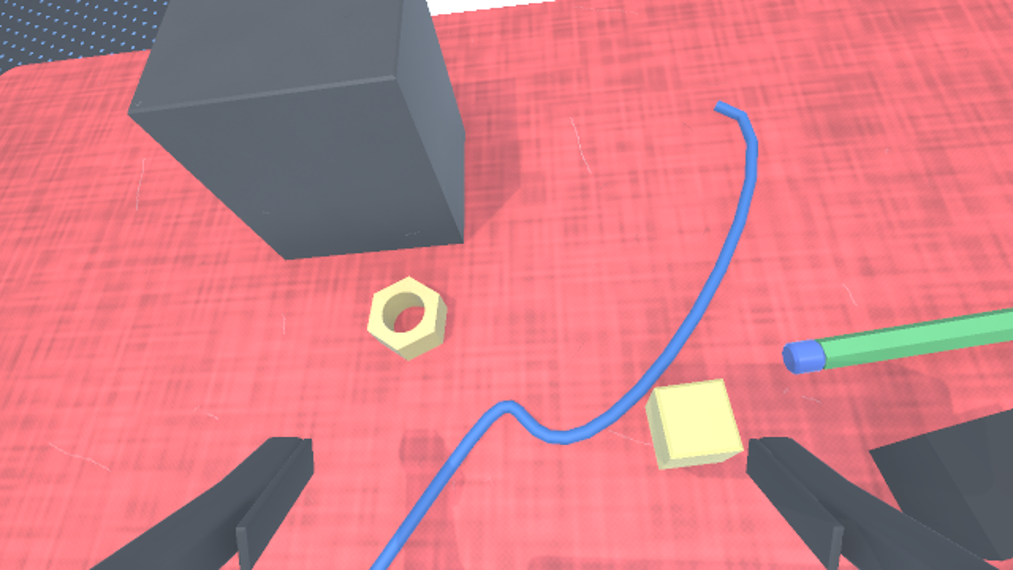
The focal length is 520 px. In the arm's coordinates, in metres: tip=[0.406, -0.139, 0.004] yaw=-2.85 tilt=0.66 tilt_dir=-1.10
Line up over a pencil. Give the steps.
Pencil: at (899, 341)
Where the gripper would land if lowered straight down: (544, 475)
Error right in the image ≈ 0.117 m
Error up in the image ≈ 0.038 m
Image right, in the arm's axes = (cos(yaw), sin(yaw)) = (cos(-2.85), sin(-2.85)) = (-0.958, -0.287)
Image up, in the arm's axes = (-sin(yaw), cos(yaw)) = (0.287, -0.958)
Move = error right * image right + error up * image up = 0.117 * (-0.958, -0.287) + 0.038 * (0.287, -0.958) = (-0.101, -0.070) m
Target = tip + move = (0.406, -0.139) + (-0.101, -0.070) = (0.305, -0.209) m
Length of the move = sqrt((-0.101)^2 + (-0.070)^2) = 0.123 m
Lined up before moving (within 0.02 m)? 0.123 >= 0.02, so no
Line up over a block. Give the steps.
Block: at (692, 425)
Where the gripper would land if lowered straight down: (544, 475)
Error right in the image ≈ 0.045 m
Error up in the image ≈ 0.011 m
Image right, in the arm's axes = (cos(yaw), sin(yaw)) = (cos(-2.85), sin(-2.85)) = (-0.958, -0.287)
Image up, in the arm's axes = (-sin(yaw), cos(yaw)) = (0.287, -0.958)
Move = error right * image right + error up * image up = 0.045 * (-0.958, -0.287) + 0.011 * (0.287, -0.958) = (-0.040, -0.023) m
Target = tip + move = (0.406, -0.139) + (-0.040, -0.023) = (0.366, -0.162) m
Length of the move = sqrt((-0.040)^2 + (-0.023)^2) = 0.046 m
Lined up before moving (within 0.02 m)? 0.046 >= 0.02, so no
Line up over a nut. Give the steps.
Nut: at (401, 301)
Where the gripper would land if lowered straight down: (544, 475)
Error right in the image ≈ -0.053 m
Error up in the image ≈ 0.064 m
Image right, in the arm's axes = (cos(yaw), sin(yaw)) = (cos(-2.85), sin(-2.85)) = (-0.958, -0.287)
Image up, in the arm's axes = (-sin(yaw), cos(yaw)) = (0.287, -0.958)
Move = error right * image right + error up * image up = -0.053 * (-0.958, -0.287) + 0.064 * (0.287, -0.958) = (0.069, -0.046) m
Target = tip + move = (0.406, -0.139) + (0.069, -0.046) = (0.475, -0.185) m
Length of the move = sqrt(0.069^2 + (-0.046)^2) = 0.083 m
Lined up before moving (within 0.02 m)? 0.083 >= 0.02, so no
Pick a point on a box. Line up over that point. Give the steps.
Box: at (312, 119)
Where the gripper would land if lowered straight down: (544, 475)
Error right in the image ≈ -0.059 m
Error up in the image ≈ 0.092 m
Image right, in the arm's axes = (cos(yaw), sin(yaw)) = (cos(-2.85), sin(-2.85)) = (-0.958, -0.287)
Image up, in the arm's axes = (-sin(yaw), cos(yaw)) = (0.287, -0.958)
Move = error right * image right + error up * image up = -0.059 * (-0.958, -0.287) + 0.092 * (0.287, -0.958) = (0.083, -0.071) m
Target = tip + move = (0.406, -0.139) + (0.083, -0.071) = (0.489, -0.210) m
Length of the move = sqrt(0.083^2 + (-0.071)^2) = 0.109 m
Lined up before moving (within 0.02 m)? 0.109 >= 0.02, so no
